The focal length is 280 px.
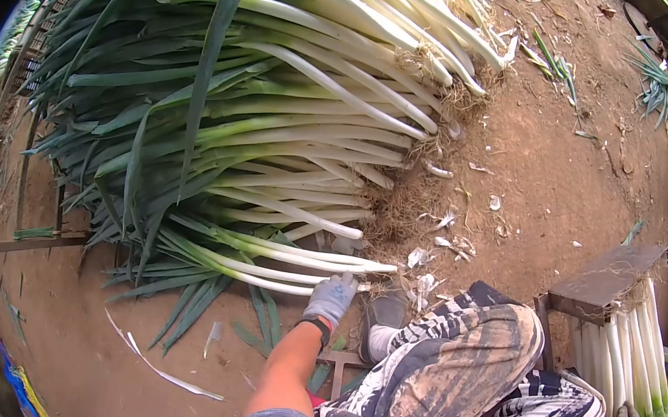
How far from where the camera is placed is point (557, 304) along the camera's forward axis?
1.246 ft

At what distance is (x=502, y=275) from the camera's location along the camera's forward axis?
59.7cm

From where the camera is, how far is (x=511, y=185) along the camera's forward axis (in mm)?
614

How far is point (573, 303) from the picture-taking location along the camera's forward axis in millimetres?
332

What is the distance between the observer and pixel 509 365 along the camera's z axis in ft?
0.799

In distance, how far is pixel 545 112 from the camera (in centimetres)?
62.1

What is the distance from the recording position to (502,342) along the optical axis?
0.260 m

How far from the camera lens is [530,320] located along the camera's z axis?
0.876 feet

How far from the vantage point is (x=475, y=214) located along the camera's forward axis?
62.1 centimetres
